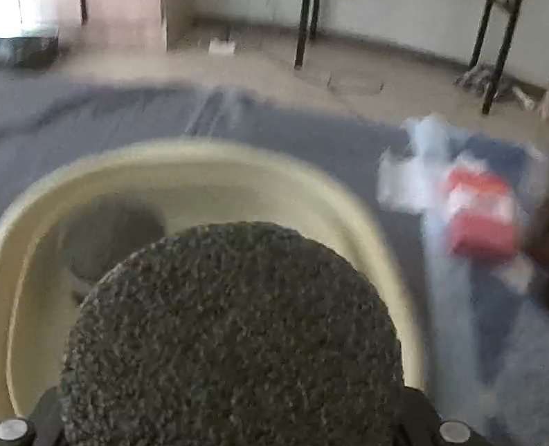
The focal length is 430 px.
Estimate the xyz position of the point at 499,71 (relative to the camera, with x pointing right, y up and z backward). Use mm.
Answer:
(955, 637, -1543)

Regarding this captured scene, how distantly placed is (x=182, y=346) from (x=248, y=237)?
25 mm

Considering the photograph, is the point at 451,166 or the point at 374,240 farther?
the point at 451,166

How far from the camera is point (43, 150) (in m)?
0.37

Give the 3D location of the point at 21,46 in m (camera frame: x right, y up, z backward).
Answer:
(-1.070, 0.783, -1.502)

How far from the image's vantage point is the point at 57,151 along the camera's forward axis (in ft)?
1.22

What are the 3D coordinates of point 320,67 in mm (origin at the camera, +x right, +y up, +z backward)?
(206, 673, -1767)

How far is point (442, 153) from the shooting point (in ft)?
1.38

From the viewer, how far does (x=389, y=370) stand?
7.7cm

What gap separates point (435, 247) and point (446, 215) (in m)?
0.03

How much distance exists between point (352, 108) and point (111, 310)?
1563 millimetres

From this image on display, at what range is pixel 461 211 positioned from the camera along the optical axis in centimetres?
33.5

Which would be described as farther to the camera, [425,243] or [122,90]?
[122,90]

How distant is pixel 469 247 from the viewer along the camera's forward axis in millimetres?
319

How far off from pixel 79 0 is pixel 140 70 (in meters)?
0.47

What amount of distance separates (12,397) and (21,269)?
9.0 centimetres

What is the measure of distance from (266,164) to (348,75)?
5.126ft

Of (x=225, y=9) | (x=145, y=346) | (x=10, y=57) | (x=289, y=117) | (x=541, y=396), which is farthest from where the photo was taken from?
(x=225, y=9)

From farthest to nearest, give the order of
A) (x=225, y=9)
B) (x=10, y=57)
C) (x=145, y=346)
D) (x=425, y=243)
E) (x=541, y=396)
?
(x=225, y=9) > (x=10, y=57) > (x=425, y=243) > (x=541, y=396) > (x=145, y=346)

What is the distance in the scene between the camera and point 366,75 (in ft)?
5.84

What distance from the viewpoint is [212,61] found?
1721 millimetres

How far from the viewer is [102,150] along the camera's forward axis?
1.241 ft

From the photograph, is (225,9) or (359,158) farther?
(225,9)
